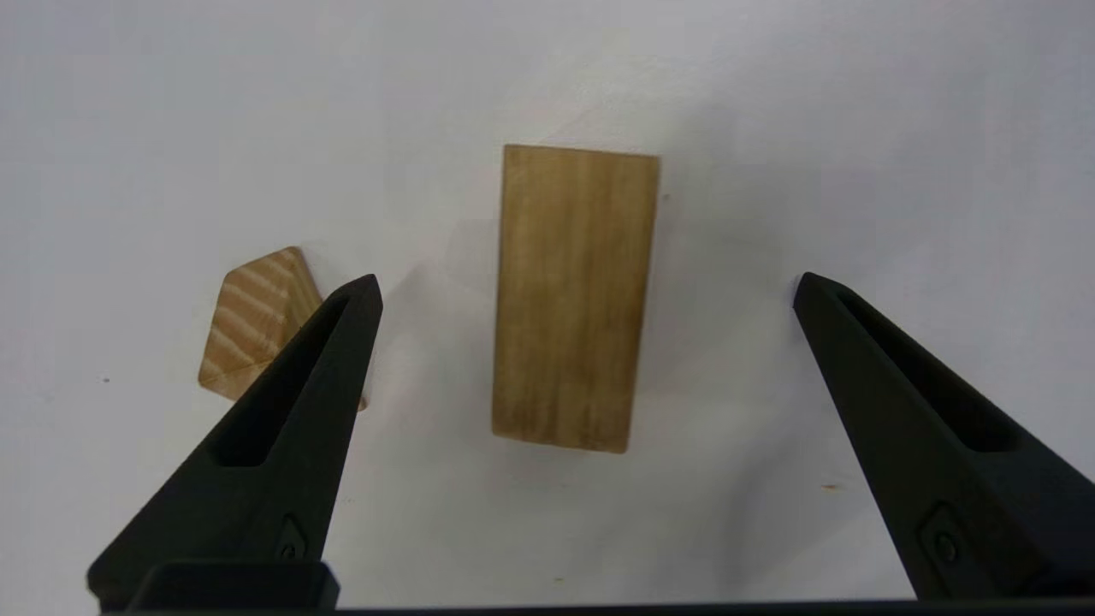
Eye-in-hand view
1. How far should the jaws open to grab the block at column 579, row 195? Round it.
That'd be about 3 cm.
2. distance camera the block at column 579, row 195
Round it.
It's roughly 10 cm from the lens.
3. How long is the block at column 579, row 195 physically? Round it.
Around 6 cm, longest side.
